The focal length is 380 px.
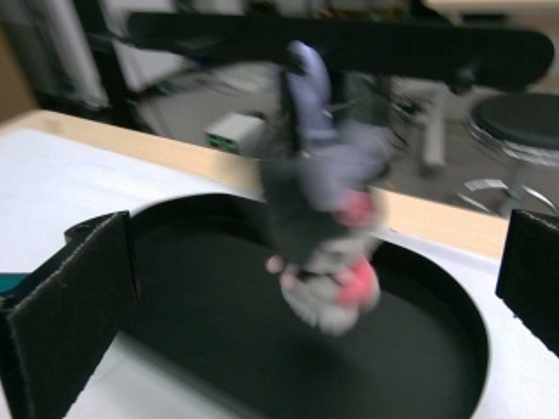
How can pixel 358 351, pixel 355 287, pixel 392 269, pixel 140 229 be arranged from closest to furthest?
pixel 355 287, pixel 358 351, pixel 392 269, pixel 140 229

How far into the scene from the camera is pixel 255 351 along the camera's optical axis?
0.260 metres

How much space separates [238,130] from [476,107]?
3.211 feet

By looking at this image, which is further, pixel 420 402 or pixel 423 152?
pixel 423 152

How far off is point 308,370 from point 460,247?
192 millimetres

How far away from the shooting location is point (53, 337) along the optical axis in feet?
0.199

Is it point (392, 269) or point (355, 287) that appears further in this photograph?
point (392, 269)

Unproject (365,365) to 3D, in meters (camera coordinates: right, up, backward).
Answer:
(0.056, -0.102, -0.246)

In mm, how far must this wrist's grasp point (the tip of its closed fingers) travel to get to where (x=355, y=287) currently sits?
106

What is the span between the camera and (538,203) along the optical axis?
3.798ft

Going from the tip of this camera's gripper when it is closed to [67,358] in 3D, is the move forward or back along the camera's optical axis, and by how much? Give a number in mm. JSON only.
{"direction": "back", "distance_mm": 49}

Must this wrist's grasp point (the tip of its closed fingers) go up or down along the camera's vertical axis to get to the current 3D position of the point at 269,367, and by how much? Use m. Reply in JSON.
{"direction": "down", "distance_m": 0.098}

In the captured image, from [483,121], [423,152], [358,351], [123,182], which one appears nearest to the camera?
[358,351]

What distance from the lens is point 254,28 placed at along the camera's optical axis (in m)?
0.204

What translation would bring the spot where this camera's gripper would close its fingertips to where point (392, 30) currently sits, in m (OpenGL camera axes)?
(0.043, 0.087, -0.058)

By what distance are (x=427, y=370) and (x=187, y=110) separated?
217.9 cm

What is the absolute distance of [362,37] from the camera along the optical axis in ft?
0.585

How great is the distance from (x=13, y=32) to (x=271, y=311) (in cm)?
239.7

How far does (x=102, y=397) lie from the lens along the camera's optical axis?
243mm

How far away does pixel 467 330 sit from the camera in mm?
254

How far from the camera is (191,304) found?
295 mm

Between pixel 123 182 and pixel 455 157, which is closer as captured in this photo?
pixel 123 182

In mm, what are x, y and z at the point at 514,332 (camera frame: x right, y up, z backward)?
(160, -84, -259)

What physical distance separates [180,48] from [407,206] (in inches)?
10.82

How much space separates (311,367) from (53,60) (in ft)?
4.271

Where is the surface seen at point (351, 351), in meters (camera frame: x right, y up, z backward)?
(0.049, -0.096, -0.255)

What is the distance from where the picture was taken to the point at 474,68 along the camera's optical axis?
0.161 m
